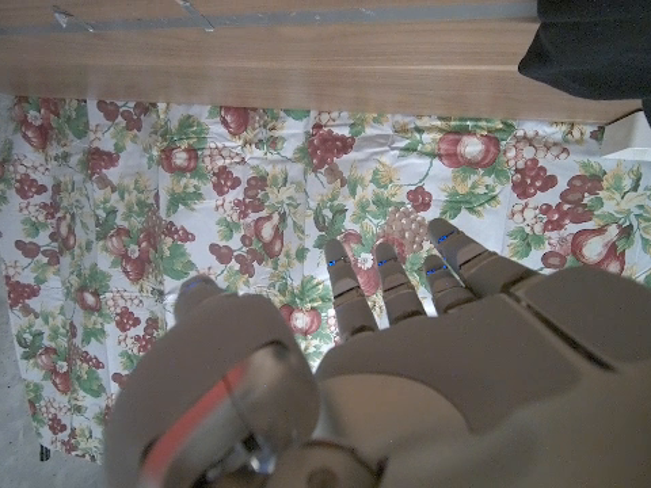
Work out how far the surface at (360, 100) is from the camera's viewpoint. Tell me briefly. Maybe 18.5 inches.
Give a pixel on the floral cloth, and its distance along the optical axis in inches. (238, 204), 24.7 inches
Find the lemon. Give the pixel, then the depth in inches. I can't answer that: there isn't a lemon in the photo.
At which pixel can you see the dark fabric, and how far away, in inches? (644, 54), 6.6 inches
